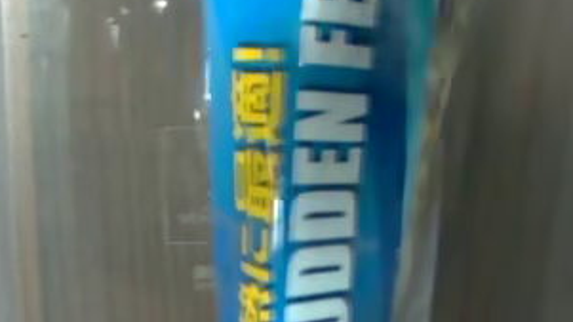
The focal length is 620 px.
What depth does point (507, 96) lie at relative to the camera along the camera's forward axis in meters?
0.17

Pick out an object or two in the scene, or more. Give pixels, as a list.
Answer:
- blue box (313, 120)

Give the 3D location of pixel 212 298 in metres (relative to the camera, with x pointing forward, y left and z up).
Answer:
(0.163, 0.019, -0.036)

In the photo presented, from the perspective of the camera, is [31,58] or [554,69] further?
[554,69]

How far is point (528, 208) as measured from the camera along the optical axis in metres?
0.17

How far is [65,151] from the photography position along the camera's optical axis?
0.495 ft

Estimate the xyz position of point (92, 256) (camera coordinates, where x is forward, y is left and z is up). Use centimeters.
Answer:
(15.6, 4.8, -2.4)

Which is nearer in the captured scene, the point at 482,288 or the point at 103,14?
the point at 103,14

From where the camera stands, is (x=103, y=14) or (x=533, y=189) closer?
(x=103, y=14)

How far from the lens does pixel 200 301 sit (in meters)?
0.16

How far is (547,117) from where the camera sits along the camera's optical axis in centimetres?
16.8

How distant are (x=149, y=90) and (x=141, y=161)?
0.68 inches

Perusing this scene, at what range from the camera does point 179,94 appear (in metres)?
0.15

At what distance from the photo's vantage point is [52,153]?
0.15 meters

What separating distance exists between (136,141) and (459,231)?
0.296ft

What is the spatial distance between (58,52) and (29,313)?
2.55 inches

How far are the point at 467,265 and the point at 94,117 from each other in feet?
0.35

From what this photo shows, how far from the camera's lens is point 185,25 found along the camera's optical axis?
150 mm
